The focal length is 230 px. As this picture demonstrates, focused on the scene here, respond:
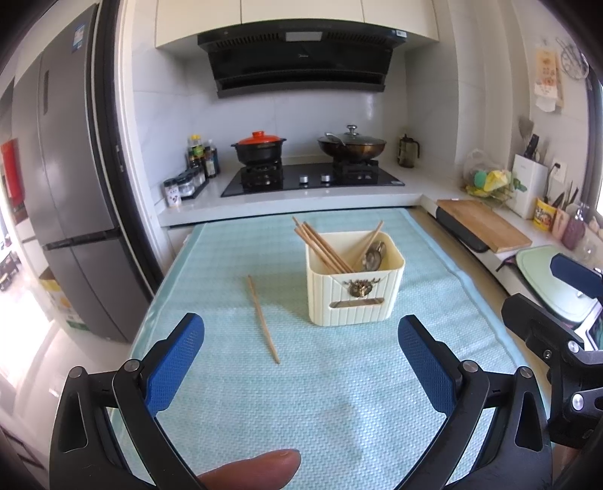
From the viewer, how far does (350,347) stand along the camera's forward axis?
0.36 meters

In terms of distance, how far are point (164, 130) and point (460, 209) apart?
1.18 metres

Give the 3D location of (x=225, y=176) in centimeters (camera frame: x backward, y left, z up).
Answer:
(-112.2, 38.3, 38.0)

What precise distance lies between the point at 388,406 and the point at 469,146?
105.1 cm

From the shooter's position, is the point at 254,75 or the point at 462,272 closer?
the point at 462,272

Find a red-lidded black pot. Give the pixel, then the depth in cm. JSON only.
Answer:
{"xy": [259, 146], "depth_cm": 88.2}

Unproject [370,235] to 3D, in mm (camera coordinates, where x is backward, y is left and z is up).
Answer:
(-440, -139, 28)

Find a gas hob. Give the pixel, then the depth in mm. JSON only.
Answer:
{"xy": [312, 178], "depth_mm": 967}

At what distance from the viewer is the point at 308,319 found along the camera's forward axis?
423 mm

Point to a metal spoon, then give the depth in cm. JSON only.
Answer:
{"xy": [375, 254], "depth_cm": 43.3}

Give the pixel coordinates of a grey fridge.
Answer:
(64, 188)

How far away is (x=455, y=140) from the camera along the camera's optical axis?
76.2 cm

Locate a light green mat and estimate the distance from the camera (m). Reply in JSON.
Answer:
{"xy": [320, 395], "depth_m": 0.294}

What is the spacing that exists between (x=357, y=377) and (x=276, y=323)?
0.18 meters

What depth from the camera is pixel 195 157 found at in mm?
1030

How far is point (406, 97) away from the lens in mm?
1048

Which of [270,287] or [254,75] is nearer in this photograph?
[270,287]

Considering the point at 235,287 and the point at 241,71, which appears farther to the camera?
the point at 241,71

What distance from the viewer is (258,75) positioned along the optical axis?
88.1cm

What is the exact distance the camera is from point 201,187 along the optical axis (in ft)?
3.19

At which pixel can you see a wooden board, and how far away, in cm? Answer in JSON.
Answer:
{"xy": [482, 224], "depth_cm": 52.9}

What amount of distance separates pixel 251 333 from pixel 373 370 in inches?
8.78

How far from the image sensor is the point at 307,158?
1.24m
